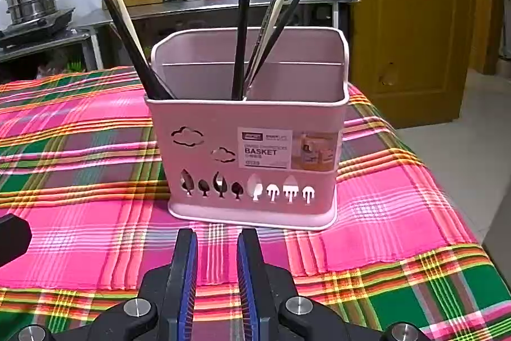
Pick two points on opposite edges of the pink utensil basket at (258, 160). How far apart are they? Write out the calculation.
True size ~ 13.5 cm
Edges: (152, 116), (342, 130)
Apparent size = sqrt((342 - 152)**2 + (130 - 116)**2) = 191 px
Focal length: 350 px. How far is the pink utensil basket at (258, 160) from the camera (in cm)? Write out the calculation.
Depth = focal length * true size / apparent size = 350 * 13.5 / 191 = 24.7 cm
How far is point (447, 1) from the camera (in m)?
1.352
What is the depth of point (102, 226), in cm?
28.9
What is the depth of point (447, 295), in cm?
18.5
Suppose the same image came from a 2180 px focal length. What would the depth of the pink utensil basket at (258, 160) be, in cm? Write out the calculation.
Depth = focal length * true size / apparent size = 2180 * 13.5 / 191 = 154.1 cm
